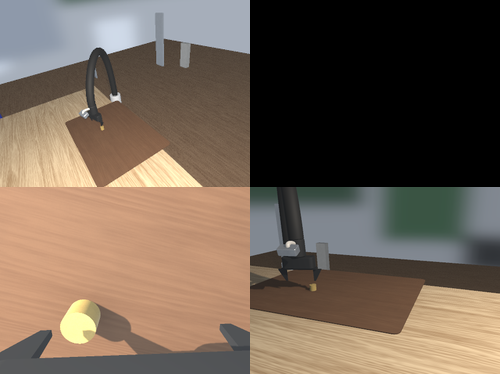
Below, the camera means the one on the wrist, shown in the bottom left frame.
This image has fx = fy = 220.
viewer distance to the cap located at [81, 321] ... 14 cm
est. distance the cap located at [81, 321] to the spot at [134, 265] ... 5 cm
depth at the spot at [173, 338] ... 16 cm
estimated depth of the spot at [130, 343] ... 17 cm
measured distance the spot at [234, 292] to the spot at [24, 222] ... 15 cm
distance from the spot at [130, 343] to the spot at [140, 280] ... 5 cm
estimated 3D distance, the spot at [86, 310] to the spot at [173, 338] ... 7 cm
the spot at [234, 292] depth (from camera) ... 15 cm
